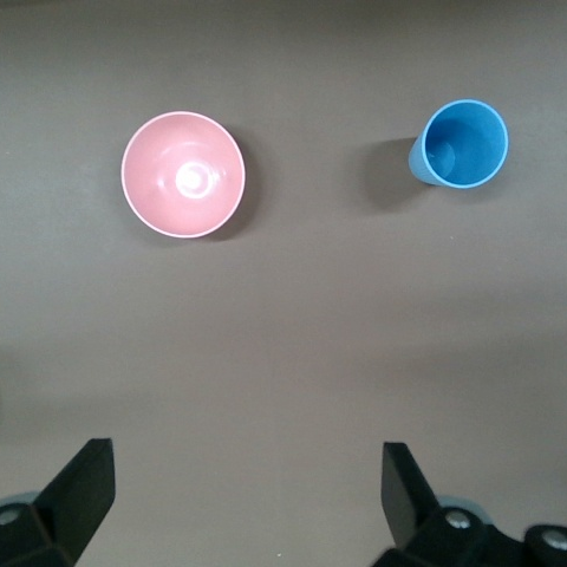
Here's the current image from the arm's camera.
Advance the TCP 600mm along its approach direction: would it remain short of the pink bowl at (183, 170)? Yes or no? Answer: No.
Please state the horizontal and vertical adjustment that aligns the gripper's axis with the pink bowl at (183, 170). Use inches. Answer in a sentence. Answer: The alignment correction needed for the pink bowl at (183, 170) in the end effector's frame is 4.0in left and 5.9in up.
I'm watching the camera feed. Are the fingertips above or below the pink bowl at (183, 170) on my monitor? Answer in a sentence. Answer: The fingertips appear below the pink bowl at (183, 170) in the shot.
